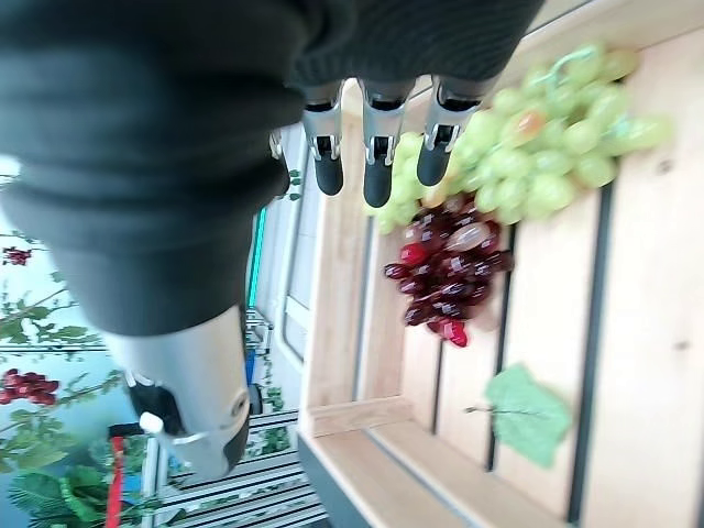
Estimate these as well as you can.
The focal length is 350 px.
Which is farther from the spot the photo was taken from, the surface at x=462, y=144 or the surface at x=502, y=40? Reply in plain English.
Ranking the surface at x=462, y=144 and the surface at x=502, y=40 by depth, the farther comes out as the surface at x=462, y=144.
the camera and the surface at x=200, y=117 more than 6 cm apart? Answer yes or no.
No
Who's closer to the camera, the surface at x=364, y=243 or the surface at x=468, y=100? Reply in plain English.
From the camera's viewpoint, the closer of the surface at x=364, y=243 and the surface at x=468, y=100 is the surface at x=468, y=100.
